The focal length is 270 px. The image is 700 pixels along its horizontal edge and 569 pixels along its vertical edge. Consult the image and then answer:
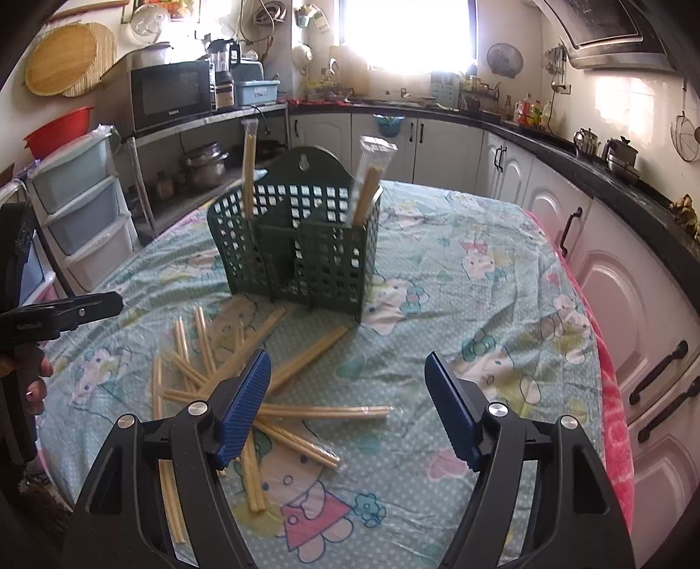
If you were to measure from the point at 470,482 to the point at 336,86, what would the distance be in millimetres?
2258

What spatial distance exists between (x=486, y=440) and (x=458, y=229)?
17.10 inches

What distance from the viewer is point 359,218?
21.1 centimetres

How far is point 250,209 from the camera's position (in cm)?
30.2

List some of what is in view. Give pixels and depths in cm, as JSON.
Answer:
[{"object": "green basket", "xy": [302, 254], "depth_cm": 25.3}]

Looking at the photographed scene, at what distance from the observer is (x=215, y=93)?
912 millimetres

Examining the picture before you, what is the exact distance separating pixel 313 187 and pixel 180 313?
8.83 inches

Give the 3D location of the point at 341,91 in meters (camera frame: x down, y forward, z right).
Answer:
(-1.512, 1.667, -0.052)

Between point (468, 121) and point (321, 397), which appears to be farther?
point (468, 121)

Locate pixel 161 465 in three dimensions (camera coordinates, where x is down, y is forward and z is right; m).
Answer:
(0.149, 0.147, -0.157)

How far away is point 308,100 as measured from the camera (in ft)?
5.82

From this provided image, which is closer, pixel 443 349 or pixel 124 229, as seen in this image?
pixel 443 349

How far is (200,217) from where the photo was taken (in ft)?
1.67

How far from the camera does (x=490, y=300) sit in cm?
30.3

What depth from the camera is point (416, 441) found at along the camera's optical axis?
183 millimetres

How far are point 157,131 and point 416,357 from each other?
109.7 cm

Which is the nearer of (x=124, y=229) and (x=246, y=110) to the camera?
(x=124, y=229)

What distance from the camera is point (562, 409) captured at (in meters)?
0.18
